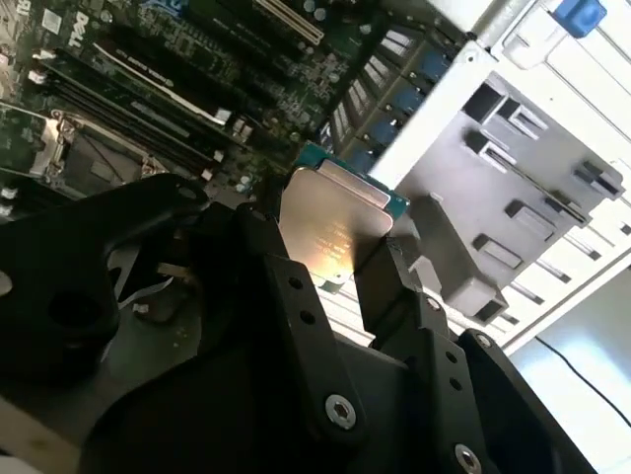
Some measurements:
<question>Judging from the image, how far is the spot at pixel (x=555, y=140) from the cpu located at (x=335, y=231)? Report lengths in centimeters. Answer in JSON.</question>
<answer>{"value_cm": 31.5}</answer>
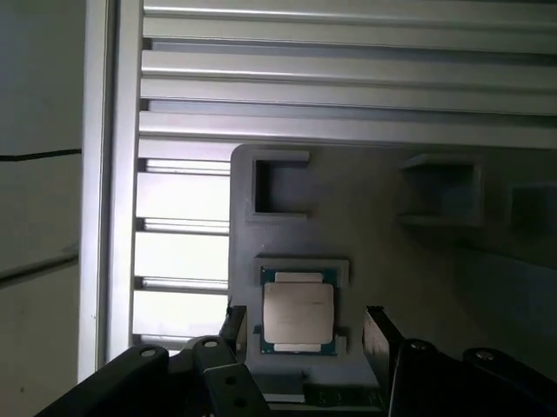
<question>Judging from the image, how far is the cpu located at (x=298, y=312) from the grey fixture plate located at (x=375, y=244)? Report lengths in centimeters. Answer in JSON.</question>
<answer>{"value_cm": 6.5}</answer>
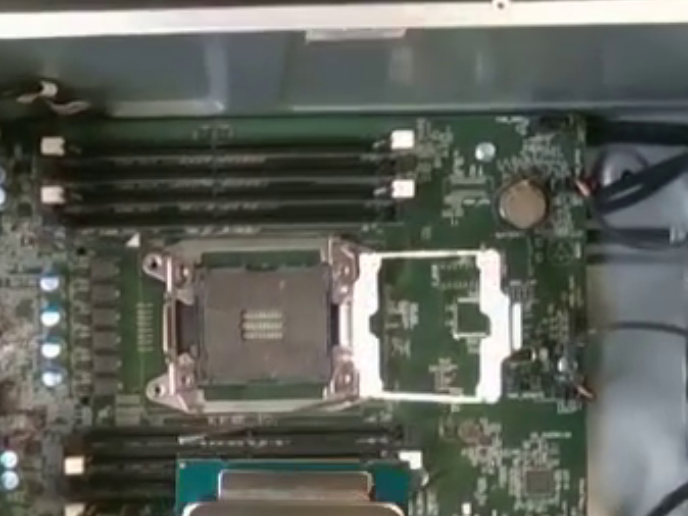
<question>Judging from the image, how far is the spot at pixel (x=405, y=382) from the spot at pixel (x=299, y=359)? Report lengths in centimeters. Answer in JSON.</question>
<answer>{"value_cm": 4.9}</answer>
